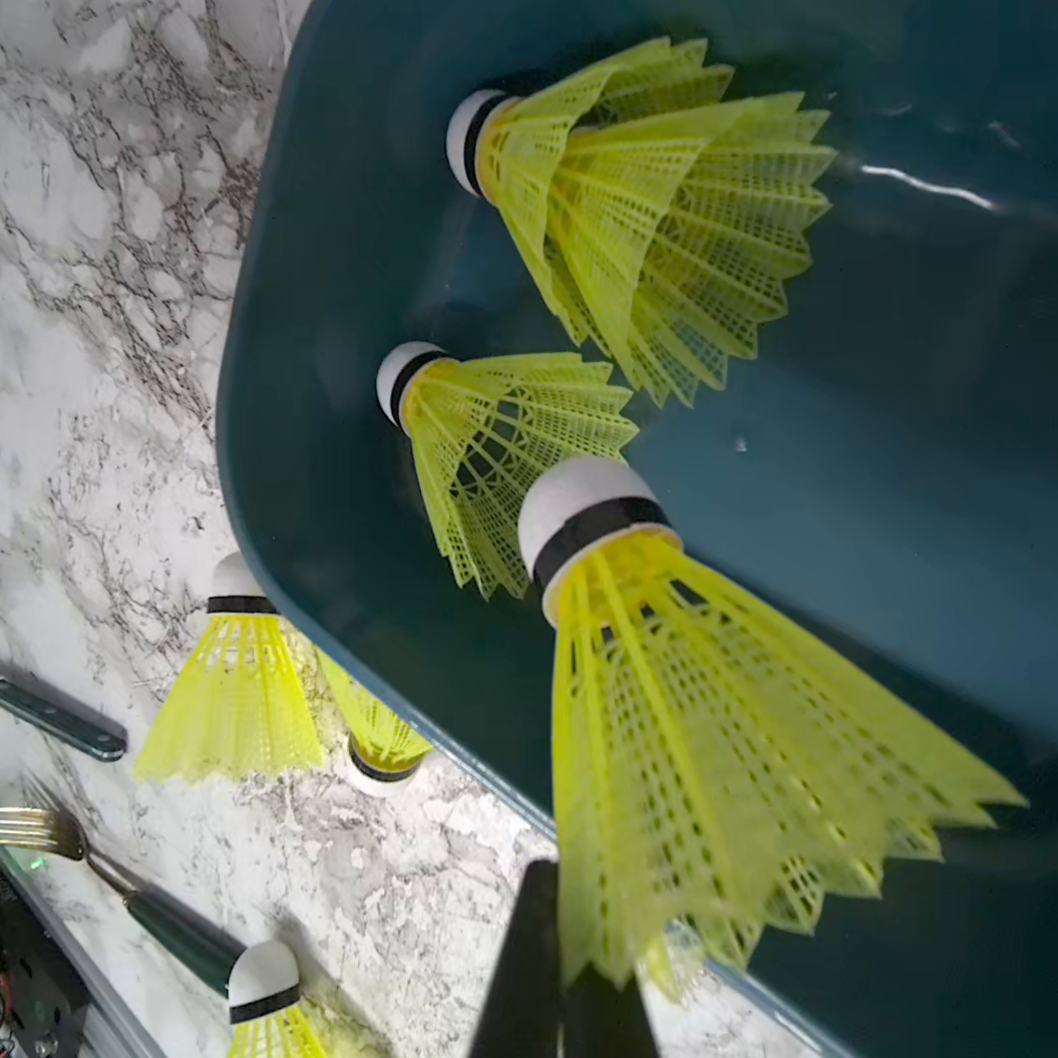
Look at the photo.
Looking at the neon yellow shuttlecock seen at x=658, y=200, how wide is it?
about 7.7 cm
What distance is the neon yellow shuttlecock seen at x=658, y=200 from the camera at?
about 13.1 cm
